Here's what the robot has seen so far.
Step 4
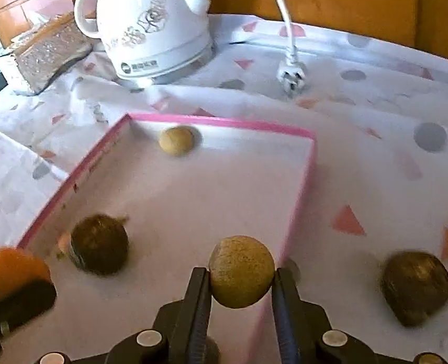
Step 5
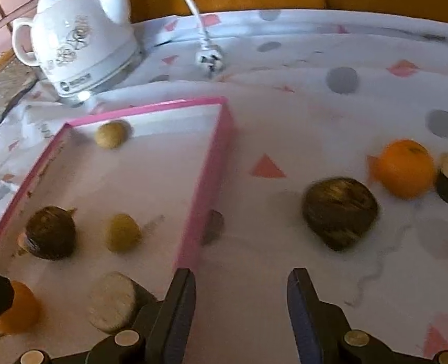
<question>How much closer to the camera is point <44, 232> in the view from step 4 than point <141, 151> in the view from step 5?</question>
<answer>5.3 cm</answer>
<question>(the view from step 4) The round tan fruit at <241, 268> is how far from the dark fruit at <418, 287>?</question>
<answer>11.4 cm</answer>
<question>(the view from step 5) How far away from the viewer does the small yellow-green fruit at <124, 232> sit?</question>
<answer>20.3 cm</answer>
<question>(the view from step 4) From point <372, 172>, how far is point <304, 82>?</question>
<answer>14.3 cm</answer>
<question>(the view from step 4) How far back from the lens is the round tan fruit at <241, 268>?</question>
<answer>10.9 cm</answer>
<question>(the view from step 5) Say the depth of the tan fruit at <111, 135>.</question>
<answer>29.3 cm</answer>
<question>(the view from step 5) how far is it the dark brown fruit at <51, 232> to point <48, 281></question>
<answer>4.0 cm</answer>
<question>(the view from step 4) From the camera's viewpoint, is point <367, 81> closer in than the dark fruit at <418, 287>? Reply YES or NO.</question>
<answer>NO</answer>
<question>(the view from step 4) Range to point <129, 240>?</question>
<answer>23.1 cm</answer>
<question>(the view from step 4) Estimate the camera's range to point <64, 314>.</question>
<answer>19.4 cm</answer>
